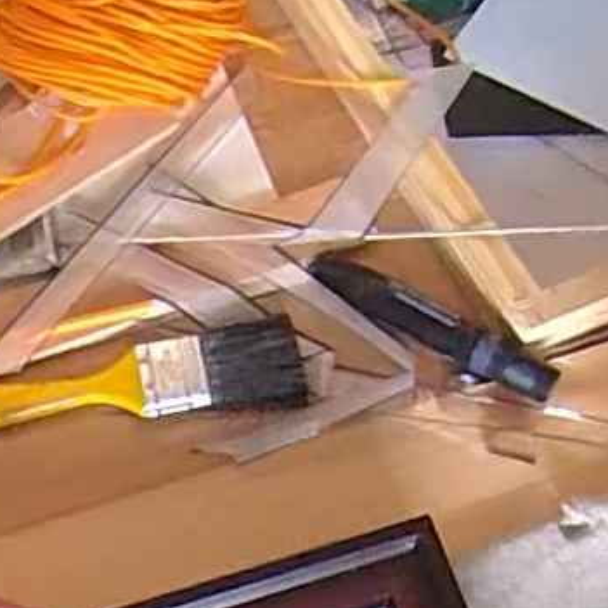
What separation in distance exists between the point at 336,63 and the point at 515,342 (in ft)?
0.66

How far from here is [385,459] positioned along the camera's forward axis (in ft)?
1.61

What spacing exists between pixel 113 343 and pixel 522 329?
20.6 cm

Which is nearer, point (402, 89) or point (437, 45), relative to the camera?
point (402, 89)

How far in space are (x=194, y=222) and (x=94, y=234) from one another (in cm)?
5.6

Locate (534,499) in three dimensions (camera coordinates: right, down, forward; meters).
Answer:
(0.107, 0.091, 0.484)

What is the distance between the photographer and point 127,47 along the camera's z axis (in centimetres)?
55.0

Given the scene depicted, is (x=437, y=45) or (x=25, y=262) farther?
(x=437, y=45)

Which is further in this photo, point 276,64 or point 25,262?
point 276,64

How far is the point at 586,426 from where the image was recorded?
0.50m

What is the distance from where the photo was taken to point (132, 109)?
543mm

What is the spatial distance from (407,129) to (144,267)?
0.16 m

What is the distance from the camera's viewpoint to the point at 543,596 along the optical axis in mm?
460

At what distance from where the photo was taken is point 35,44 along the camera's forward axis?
560 mm

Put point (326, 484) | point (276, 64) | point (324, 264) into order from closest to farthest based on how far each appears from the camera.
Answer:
point (326, 484) → point (324, 264) → point (276, 64)

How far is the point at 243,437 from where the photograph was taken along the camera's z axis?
19.45 inches

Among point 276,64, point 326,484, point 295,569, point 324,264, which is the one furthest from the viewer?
point 276,64

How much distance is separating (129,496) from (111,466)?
0.74 inches

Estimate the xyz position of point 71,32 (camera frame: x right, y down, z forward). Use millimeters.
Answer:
(-132, -154, 555)

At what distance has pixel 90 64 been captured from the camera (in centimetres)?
54.8

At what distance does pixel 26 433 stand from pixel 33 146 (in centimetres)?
16.4

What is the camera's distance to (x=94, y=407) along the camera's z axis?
498 millimetres

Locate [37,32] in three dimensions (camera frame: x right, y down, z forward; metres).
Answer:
(-0.154, -0.157, 0.564)
